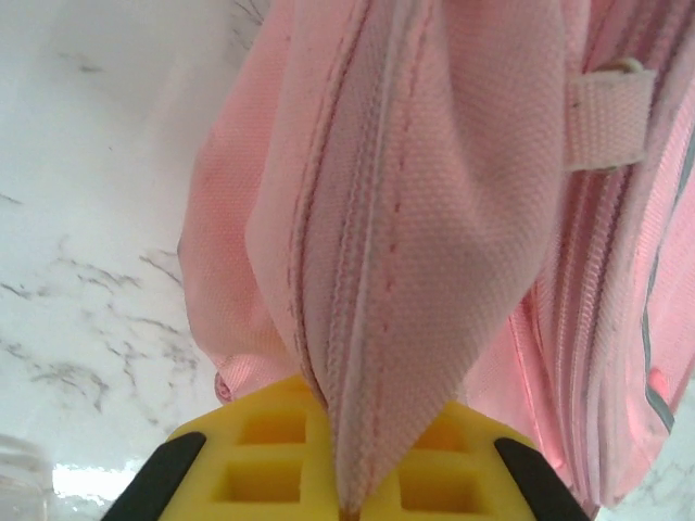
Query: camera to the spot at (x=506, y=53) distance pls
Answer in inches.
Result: 2 inches
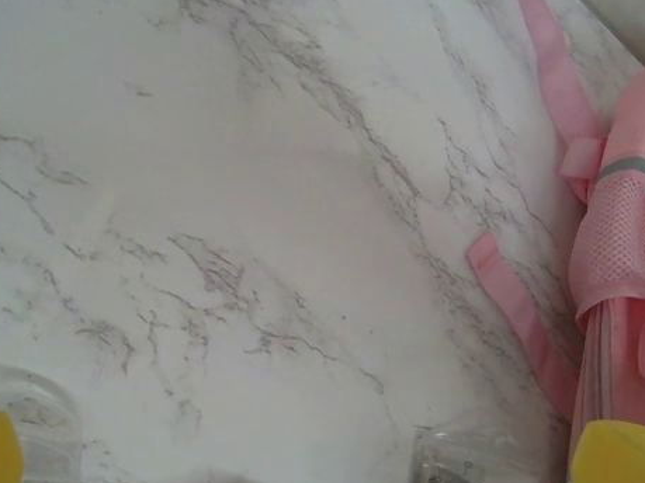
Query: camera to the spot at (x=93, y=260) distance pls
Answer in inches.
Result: 9 inches
